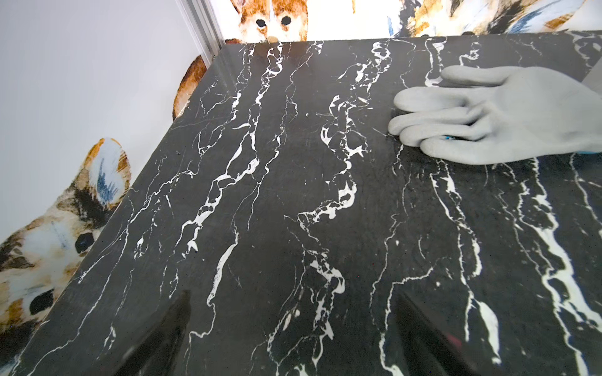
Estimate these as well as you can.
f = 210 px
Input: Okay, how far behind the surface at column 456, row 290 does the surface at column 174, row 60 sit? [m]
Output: 0.211
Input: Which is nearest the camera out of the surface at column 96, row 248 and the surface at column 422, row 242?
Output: surface at column 422, row 242
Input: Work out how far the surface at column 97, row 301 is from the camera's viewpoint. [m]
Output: 0.186
